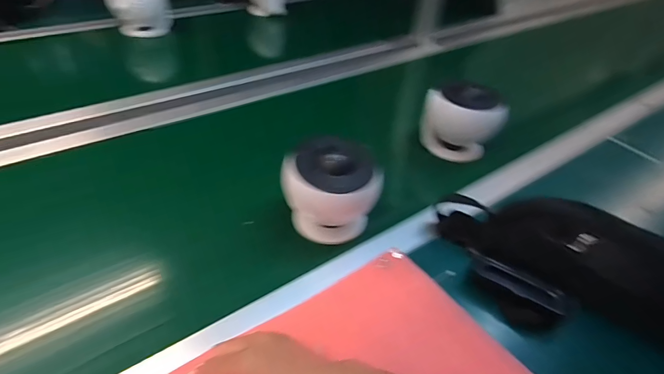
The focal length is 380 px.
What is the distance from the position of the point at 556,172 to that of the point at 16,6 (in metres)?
1.347

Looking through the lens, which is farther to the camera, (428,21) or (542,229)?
(428,21)

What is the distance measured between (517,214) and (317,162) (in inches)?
10.15

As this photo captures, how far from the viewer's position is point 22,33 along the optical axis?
92.7 cm

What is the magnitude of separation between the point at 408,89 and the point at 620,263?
0.826 meters

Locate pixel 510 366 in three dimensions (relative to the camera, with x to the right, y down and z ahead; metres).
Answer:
(0.176, 0.176, 0.372)

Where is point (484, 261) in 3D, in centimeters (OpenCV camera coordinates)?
(18.7, 9.1, 46.4)

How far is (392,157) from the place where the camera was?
1.269 meters

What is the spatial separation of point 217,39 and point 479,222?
51.18 inches

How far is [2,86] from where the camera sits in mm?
1252

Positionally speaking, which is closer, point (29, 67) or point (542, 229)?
point (542, 229)

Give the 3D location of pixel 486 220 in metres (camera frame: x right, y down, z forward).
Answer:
(0.202, 0.044, 0.495)

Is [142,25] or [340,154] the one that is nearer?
[340,154]

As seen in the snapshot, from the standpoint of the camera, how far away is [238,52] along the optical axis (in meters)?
1.494

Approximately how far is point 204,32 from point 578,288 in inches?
56.15

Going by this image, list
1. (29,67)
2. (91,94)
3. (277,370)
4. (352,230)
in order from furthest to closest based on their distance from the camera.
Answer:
(91,94) > (29,67) > (352,230) > (277,370)

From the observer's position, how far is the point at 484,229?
501mm

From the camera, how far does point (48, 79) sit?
1349 millimetres

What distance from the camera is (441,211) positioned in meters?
0.524

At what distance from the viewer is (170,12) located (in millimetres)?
990

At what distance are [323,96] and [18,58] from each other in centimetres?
102.8

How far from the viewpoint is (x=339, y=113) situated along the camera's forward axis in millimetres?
1351

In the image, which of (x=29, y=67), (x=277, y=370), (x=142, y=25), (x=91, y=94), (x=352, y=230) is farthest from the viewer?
(x=91, y=94)
